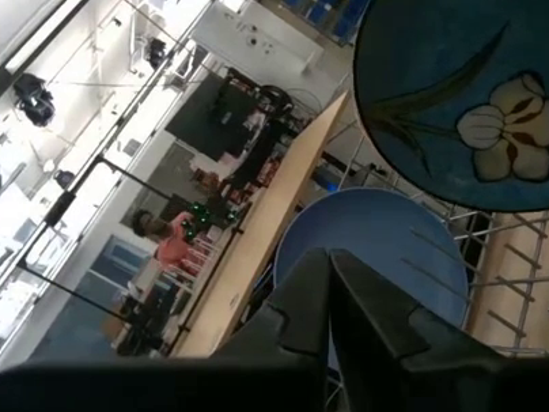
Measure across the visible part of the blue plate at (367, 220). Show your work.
True span ≈ 19.0 cm
Edge pixels: (288, 227), (463, 268)
Span in the image = √((463 − 288)² + (268 − 227)²) = 180 px
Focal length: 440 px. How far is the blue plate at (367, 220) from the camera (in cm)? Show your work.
Distance = focal length × true span ÷ span in the image = 440 × 19.0 ÷ 180 = 46.4 cm
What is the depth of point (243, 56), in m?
4.934
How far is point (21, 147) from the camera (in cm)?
365.6
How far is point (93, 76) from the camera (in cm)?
401.2
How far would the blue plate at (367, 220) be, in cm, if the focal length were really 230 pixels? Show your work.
Distance = focal length × true span ÷ span in the image = 230 × 19.0 ÷ 180 = 24.3 cm
